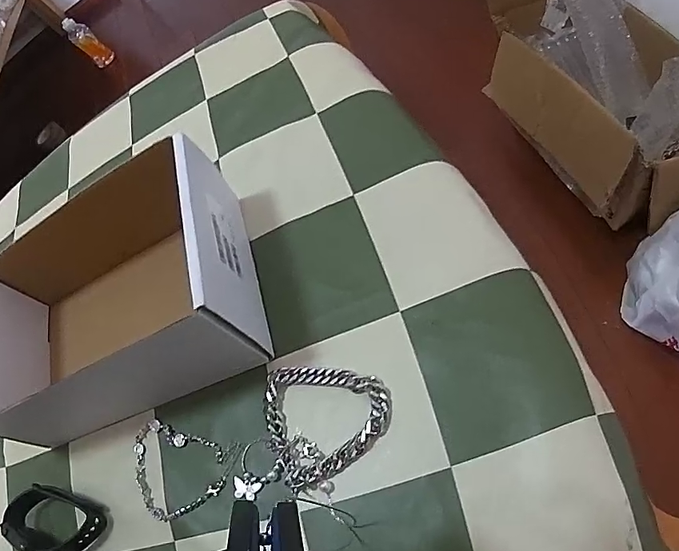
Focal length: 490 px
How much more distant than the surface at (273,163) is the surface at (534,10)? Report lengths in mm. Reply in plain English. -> The gap is 367 millimetres.
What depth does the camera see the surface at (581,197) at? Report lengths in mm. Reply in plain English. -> It's about 643 millimetres away.
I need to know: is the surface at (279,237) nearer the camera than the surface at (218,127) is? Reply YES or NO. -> YES
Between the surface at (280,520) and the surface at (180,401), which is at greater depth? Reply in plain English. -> Farther: the surface at (180,401)
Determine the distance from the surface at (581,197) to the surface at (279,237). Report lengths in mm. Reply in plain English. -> About 527 millimetres.
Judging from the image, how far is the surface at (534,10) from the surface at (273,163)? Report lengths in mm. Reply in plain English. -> Somewhere around 647 millimetres.
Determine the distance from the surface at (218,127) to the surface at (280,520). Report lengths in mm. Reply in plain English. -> 320 millimetres or so.
